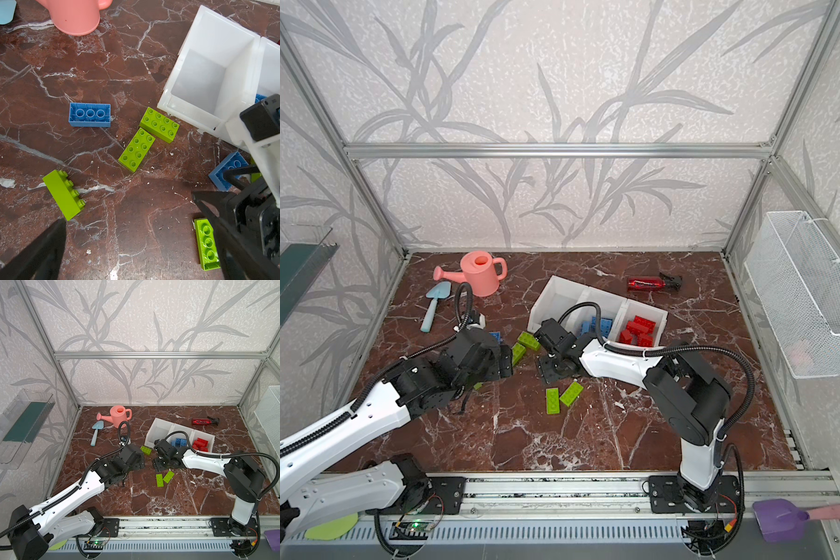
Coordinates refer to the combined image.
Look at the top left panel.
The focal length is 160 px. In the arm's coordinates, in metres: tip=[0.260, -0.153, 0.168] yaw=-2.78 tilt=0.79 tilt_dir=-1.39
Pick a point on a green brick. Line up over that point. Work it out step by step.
Green brick: at (64, 193)
Spot straight below the gripper: (120, 207)
Gap right in the picture ≈ -0.077 m
Gap up in the picture ≈ 0.020 m
Picture right, in the arm's axes = (cos(yaw), sin(yaw)) = (cos(-2.78), sin(-2.78)) = (-0.935, -0.354)
Picture up, in the arm's axes = (-sin(yaw), cos(yaw)) = (0.354, -0.935)
Move = gap right × picture right + gap up × picture up = -0.077 × (-0.935, -0.354) + 0.020 × (0.354, -0.935) = (0.079, 0.009) m
New position = tip + move = (0.260, -0.153) + (0.079, 0.009) = (0.339, -0.144) m
Distance to move = √(0.079² + 0.009²) = 0.080 m
Lined up before moving (within 0.02 m)? 0.080 ≥ 0.02, so no
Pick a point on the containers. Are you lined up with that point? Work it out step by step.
Containers: at (219, 41)
Spot straight below the gripper: (120, 207)
Gap right in the picture ≈ 0.181 m
Gap up in the picture ≈ 0.280 m
Picture right, in the arm's axes = (cos(yaw), sin(yaw)) = (cos(-2.78), sin(-2.78)) = (-0.935, -0.354)
Picture up, in the arm's axes = (-sin(yaw), cos(yaw)) = (0.354, -0.935)
Move = gap right × picture right + gap up × picture up = 0.181 × (-0.935, -0.354) + 0.280 × (0.354, -0.935) = (-0.070, -0.326) m
New position = tip + move = (0.260, -0.153) + (-0.070, -0.326) = (0.190, -0.479) m
Distance to move = √((-0.070)² + (-0.326)²) = 0.333 m
Lined up (within 0.02 m)? 0.333 ≥ 0.02, so no
